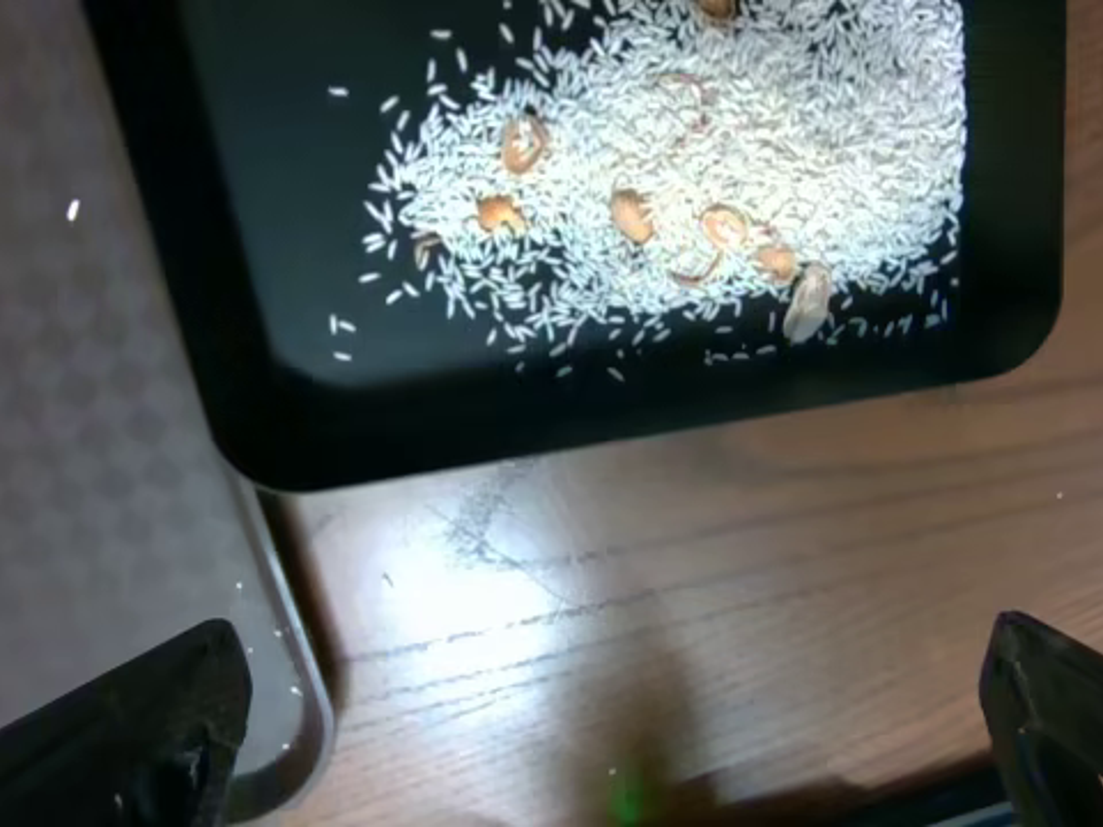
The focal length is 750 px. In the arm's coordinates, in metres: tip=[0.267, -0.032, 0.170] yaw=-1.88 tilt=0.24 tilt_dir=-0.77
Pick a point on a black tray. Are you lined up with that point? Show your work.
Black tray: pixel (256, 150)
Where the gripper would land: (548, 399)
Error right in the image ≈ -0.095 m
Error up in the image ≈ 0.084 m
Image right, in the arm's axes = (cos(yaw), sin(yaw)) = (cos(-1.88), sin(-1.88)) = (-0.304, -0.953)
Image up, in the arm's axes = (-sin(yaw), cos(yaw)) = (0.953, -0.304)
Move = error right × image right + error up × image up = -0.095 × (-0.304, -0.953) + 0.084 × (0.953, -0.304) = (0.109, 0.065) m
Goal = tip + move = (0.267, -0.032) + (0.109, 0.065) = (0.376, 0.033) m
Length of the move = √(0.109² + 0.065²) = 0.127 m
Lined up (within 0.02 m)? 0.127 ≥ 0.02, so no
